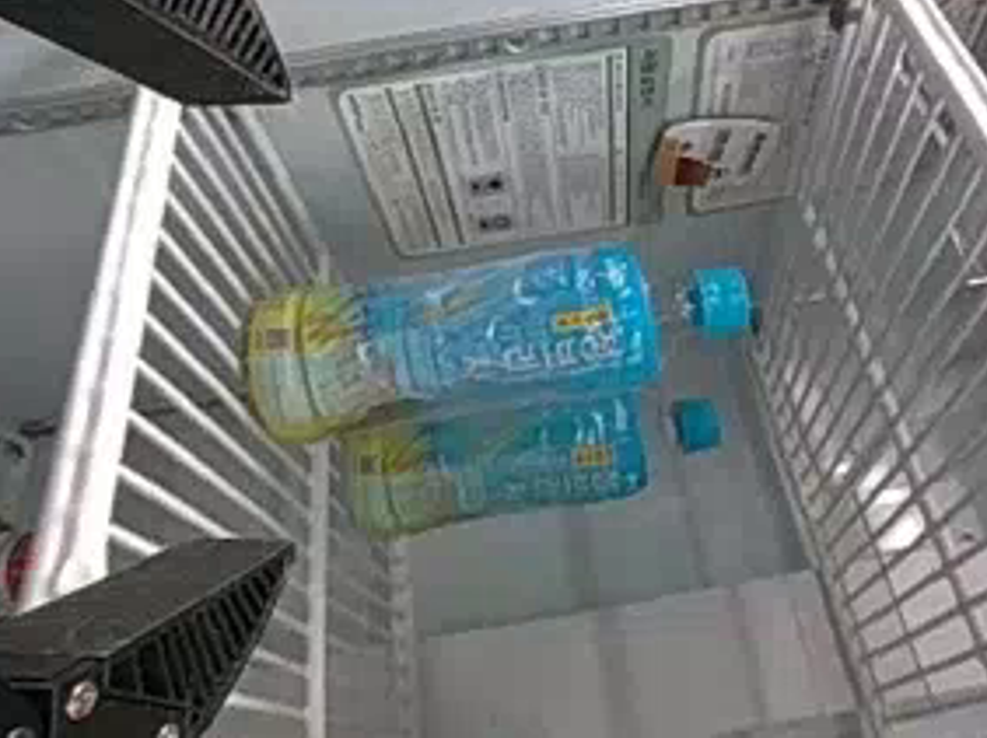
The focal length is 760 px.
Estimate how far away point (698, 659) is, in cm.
47.8
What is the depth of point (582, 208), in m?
0.45
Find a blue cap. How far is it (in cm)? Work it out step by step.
Location: (719, 288)
Edge pixels: (717, 272), (726, 338)
Apparent span = sqrt((726 - 717)^2 + (338 - 272)^2) = 67 px
Physical span ≈ 2.9 cm
Distance = focal length * physical span / apparent span = 760 * 2.9 / 67 = 32.9 cm
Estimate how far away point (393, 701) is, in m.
0.44
